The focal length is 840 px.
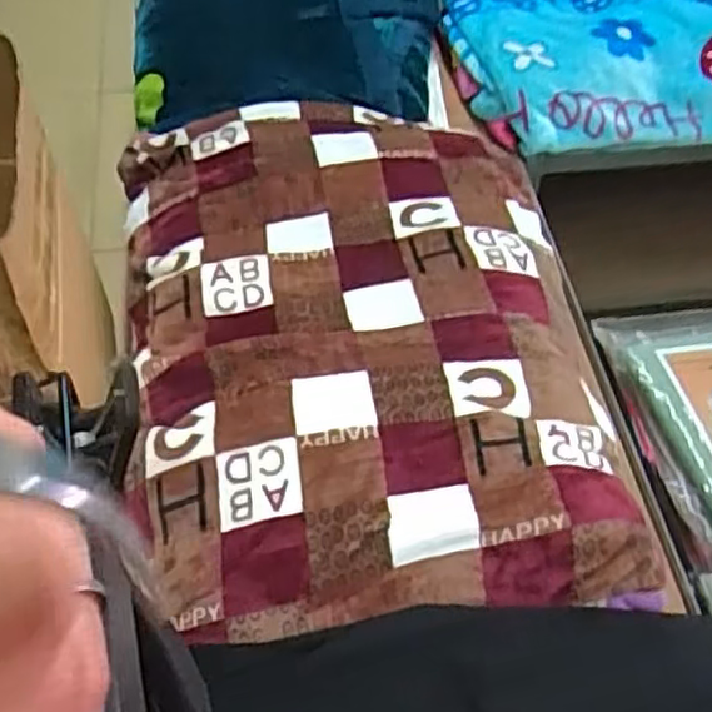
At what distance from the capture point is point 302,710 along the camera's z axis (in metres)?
0.661

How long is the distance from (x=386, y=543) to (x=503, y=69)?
33.65 inches

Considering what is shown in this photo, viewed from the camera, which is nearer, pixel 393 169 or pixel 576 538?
pixel 576 538

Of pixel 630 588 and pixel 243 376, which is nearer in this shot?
pixel 630 588

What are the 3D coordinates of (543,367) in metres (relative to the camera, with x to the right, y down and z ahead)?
(0.198, 0.012, 0.876)

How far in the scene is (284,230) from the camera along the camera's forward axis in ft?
3.384

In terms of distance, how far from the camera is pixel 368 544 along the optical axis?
28.97 inches

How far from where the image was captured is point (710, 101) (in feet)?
4.382

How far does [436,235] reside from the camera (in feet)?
3.281

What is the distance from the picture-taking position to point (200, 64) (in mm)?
1295

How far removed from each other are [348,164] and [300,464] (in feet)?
1.541

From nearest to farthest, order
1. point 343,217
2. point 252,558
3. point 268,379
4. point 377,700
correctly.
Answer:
point 377,700 < point 252,558 < point 268,379 < point 343,217

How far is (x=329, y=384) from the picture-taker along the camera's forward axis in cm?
84.5

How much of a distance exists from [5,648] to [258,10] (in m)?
1.403

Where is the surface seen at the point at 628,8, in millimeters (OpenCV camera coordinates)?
(458, -583, 1411)

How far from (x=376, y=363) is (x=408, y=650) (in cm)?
29.7

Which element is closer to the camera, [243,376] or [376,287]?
[243,376]

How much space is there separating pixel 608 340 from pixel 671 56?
596 mm

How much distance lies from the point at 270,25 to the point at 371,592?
0.946 m

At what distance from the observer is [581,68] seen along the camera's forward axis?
1314 millimetres

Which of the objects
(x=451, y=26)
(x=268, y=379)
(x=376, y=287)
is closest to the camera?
(x=268, y=379)

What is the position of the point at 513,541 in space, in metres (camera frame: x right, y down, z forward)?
(0.140, 0.164, 0.733)

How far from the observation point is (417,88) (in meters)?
1.290
